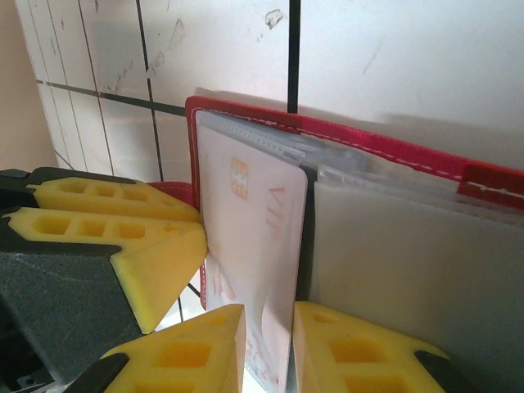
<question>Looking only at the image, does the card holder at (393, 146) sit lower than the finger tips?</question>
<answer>no</answer>
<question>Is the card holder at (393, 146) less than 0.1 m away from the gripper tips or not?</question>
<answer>yes</answer>
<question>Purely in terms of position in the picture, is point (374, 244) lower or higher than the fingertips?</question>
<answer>higher</answer>
